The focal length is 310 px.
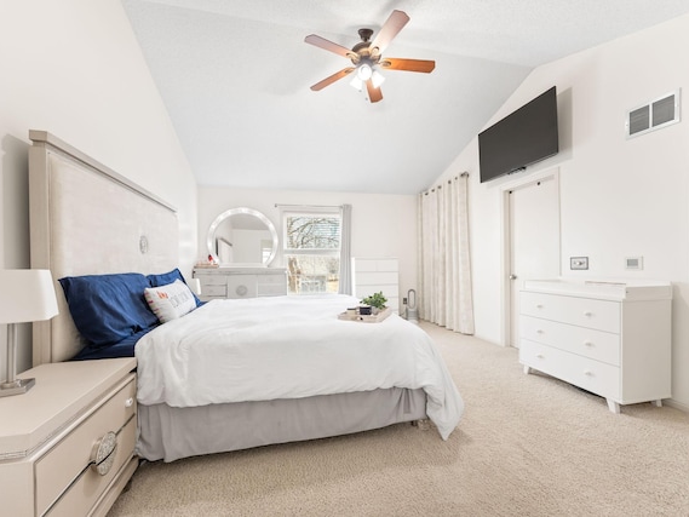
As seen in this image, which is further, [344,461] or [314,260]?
[314,260]

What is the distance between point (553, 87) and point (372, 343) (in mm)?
2980

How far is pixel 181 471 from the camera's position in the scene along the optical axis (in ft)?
5.17

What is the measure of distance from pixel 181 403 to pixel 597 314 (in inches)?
108

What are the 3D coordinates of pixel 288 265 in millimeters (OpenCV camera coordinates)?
(-983, 127, 5510)

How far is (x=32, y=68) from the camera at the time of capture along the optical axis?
4.83 feet

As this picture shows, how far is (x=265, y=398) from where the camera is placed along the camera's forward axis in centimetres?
163

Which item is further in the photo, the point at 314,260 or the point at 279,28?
the point at 314,260

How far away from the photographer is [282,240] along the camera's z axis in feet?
17.6

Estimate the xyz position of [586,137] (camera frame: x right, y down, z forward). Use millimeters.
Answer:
(2183, -1092, 2812)

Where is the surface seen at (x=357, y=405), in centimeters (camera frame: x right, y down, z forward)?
(8, 85, 181)

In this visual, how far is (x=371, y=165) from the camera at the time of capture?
4.84 meters

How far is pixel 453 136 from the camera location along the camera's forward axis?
14.0ft

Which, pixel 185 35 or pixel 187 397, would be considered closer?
pixel 187 397

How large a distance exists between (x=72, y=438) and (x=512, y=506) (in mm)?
1697

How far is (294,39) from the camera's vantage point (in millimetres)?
2774

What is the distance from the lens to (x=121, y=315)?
1639 mm

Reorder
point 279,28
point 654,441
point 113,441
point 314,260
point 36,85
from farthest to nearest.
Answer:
point 314,260
point 279,28
point 654,441
point 36,85
point 113,441

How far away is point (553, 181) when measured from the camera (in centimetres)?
318

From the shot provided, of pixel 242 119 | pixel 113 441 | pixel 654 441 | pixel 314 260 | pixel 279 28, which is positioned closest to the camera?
pixel 113 441

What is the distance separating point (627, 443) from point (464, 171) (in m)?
3.63

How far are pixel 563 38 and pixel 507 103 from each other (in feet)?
3.73

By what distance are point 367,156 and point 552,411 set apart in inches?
146
